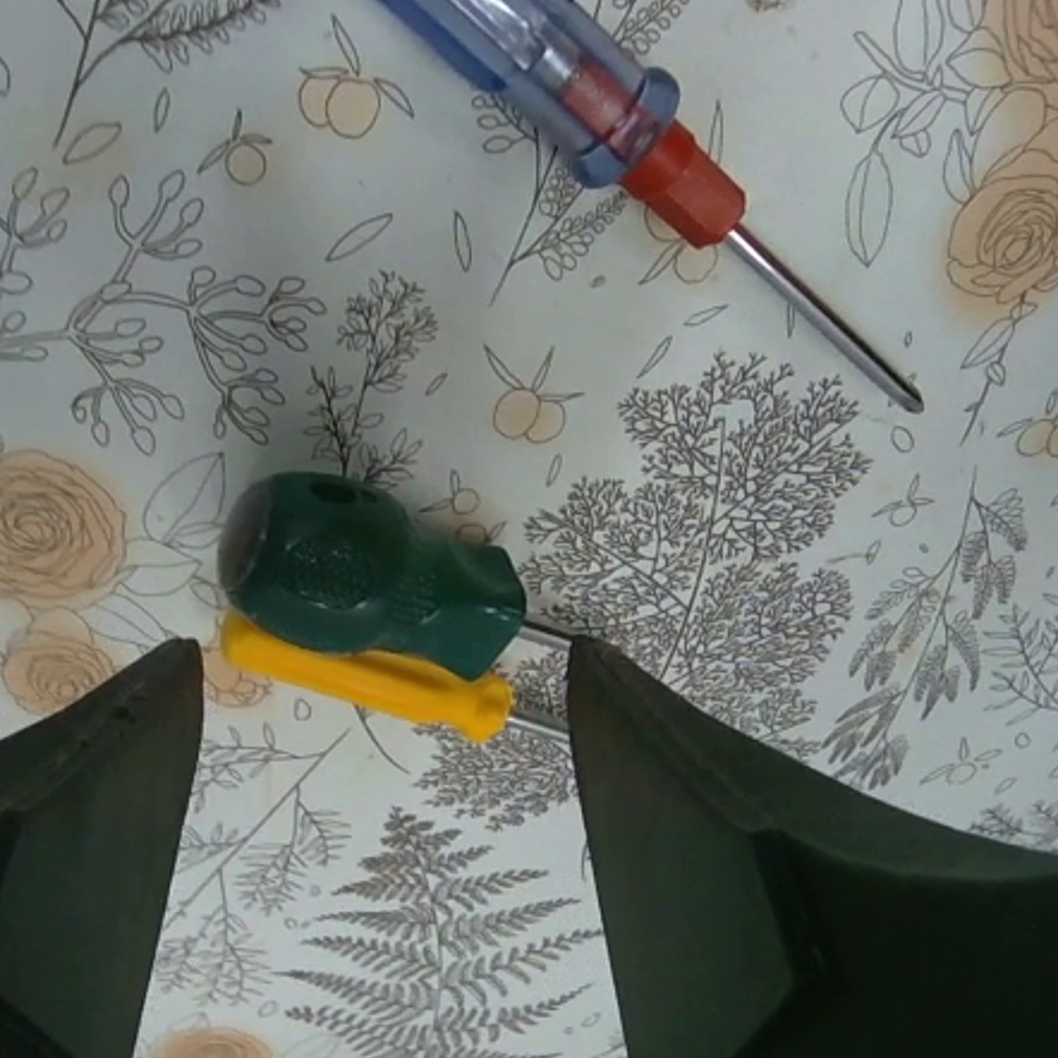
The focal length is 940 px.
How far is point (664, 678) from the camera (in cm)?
23.2
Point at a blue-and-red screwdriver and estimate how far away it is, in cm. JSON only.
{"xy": [494, 5], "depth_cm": 13.4}
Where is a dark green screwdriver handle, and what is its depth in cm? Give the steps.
Pixel: (329, 566)
Opposite edges: (227, 530), (517, 627)
Apparent size = √((517 − 227)² + (627 − 530)²) = 306 px
Actual size ≈ 6.1 cm
Depth = focal length × actual size ÷ apparent size = 940 × 6.1 ÷ 306 = 18.7 cm
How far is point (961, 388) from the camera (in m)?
0.192
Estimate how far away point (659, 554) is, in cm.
21.1
